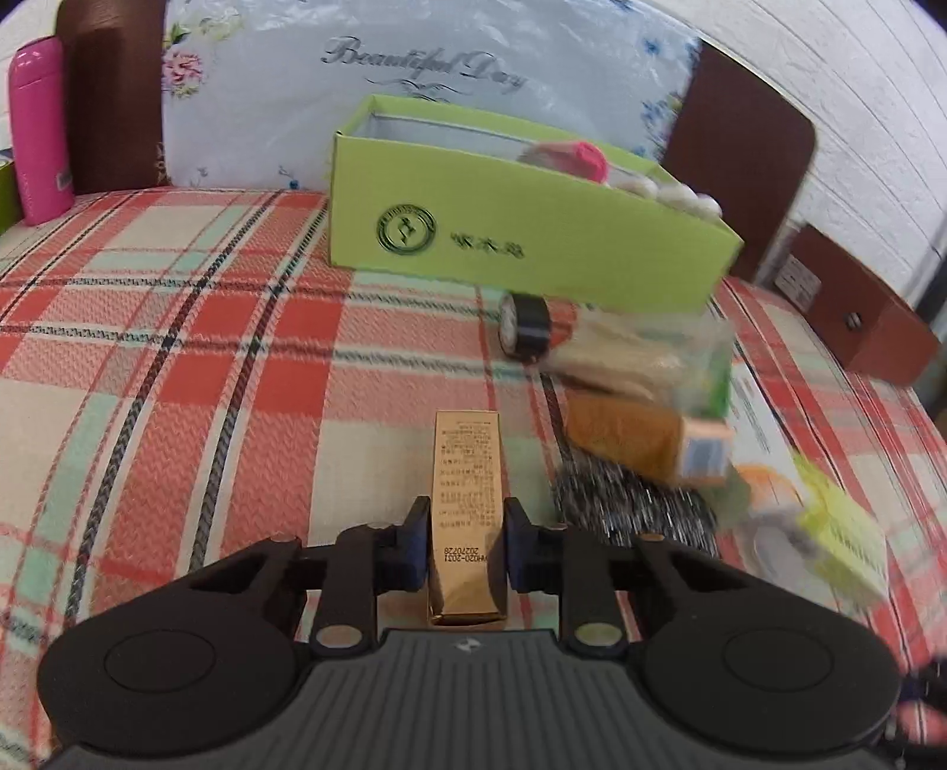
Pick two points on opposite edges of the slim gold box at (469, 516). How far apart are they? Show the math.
True size ≈ 2.1 cm
Opposite edges: (431, 518), (503, 516)
Apparent size = √((503 − 431)² + (518 − 516)²) = 72 px
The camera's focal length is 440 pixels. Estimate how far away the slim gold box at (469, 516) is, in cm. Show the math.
Depth = focal length × true size ÷ apparent size = 440 × 2.1 ÷ 72 = 12.8 cm
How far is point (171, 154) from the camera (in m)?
0.303
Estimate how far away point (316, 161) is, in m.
0.345
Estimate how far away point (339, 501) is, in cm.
16.3
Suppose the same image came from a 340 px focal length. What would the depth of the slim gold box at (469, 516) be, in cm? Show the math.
Depth = focal length × true size ÷ apparent size = 340 × 2.1 ÷ 72 = 9.9 cm
